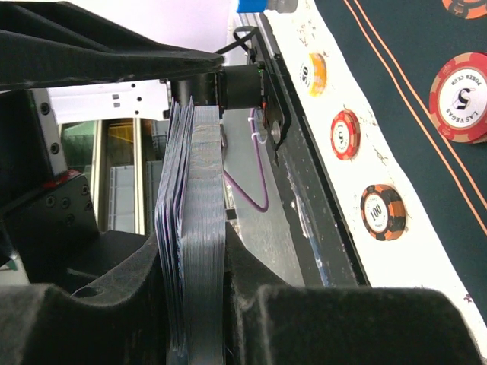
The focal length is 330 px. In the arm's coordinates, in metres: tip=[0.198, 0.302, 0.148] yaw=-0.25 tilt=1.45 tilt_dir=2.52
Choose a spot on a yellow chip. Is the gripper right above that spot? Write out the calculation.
Yellow chip: pixel (313, 66)
Spot straight below the gripper: (200, 226)
Offset right in the image ≈ -0.178 m (as if seen from straight overhead; perspective puts the point's pixel right of the landing spot)
Offset up in the image ≈ 0.036 m
Image right, in the arm's axes = (cos(yaw), sin(yaw)) = (cos(-0.25), sin(-0.25)) = (0.969, -0.247)
Image up, in the arm's axes = (-sin(yaw), cos(yaw)) = (0.247, 0.969)
Move = offset right × image right + offset up × image up = -0.178 × (0.969, -0.247) + 0.036 × (0.247, 0.969) = (-0.164, 0.079) m
Goal = tip + move = (0.198, 0.302) + (-0.164, 0.079) = (0.034, 0.381) m
Distance to move = √((-0.164)² + 0.079²) = 0.182 m
Lined up (within 0.02 m)? 0.182 ≥ 0.02, so no
